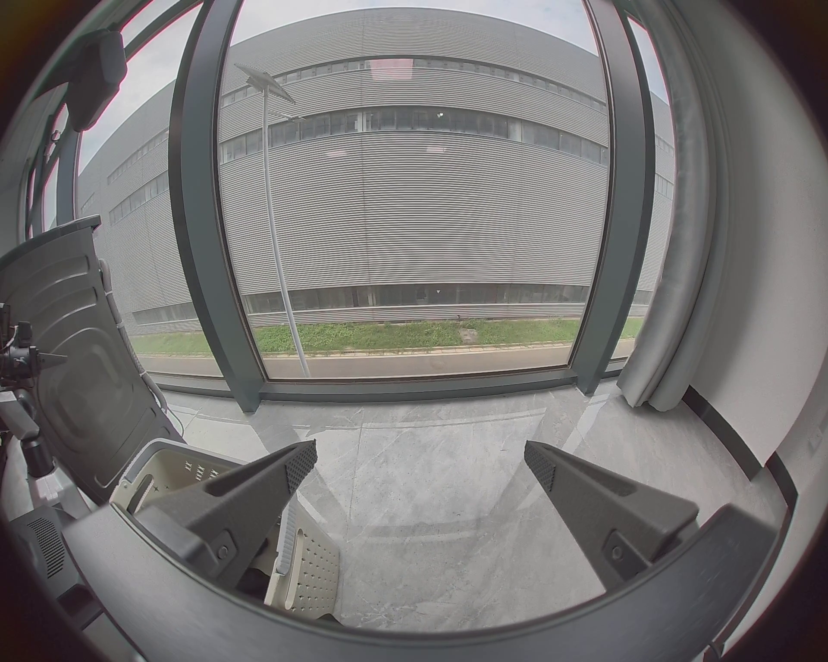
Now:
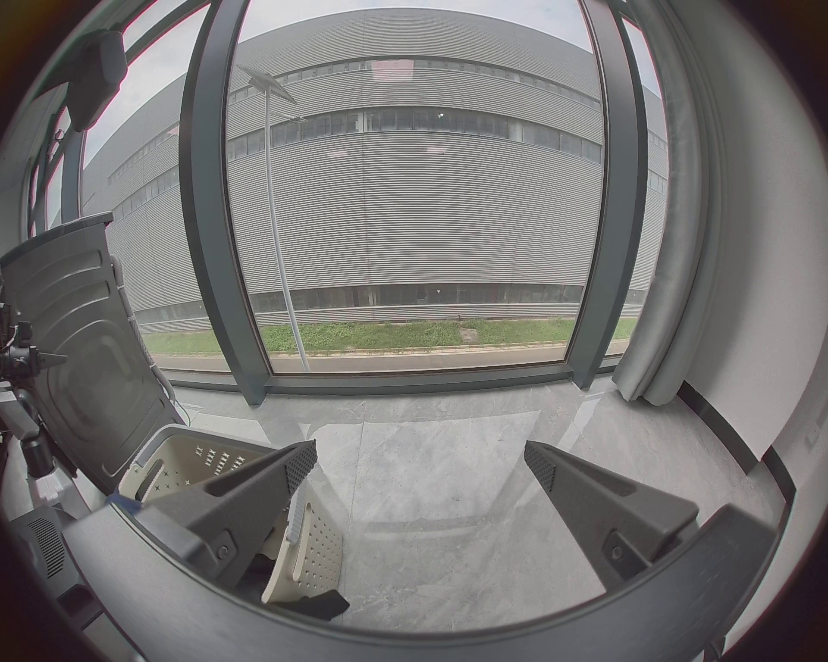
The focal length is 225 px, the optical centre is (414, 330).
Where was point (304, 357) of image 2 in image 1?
[303, 357]
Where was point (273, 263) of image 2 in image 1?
[272, 263]
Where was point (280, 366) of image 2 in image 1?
[277, 369]
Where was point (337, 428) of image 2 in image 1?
[334, 437]
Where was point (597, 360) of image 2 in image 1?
[602, 364]
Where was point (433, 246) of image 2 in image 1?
[433, 248]
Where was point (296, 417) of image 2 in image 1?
[291, 425]
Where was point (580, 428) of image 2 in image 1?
[583, 433]
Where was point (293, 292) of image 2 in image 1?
[291, 293]
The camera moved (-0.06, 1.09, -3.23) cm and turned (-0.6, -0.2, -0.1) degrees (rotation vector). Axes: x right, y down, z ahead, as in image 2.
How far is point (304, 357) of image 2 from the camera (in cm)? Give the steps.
Same point in image 1: (303, 357)
Lens distortion: too large to triangulate
Depth by eye ≈ 90.6 cm
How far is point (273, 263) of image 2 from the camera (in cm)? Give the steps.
Same point in image 1: (272, 263)
Lens distortion: too large to triangulate
Depth by eye ≈ 71.9 cm
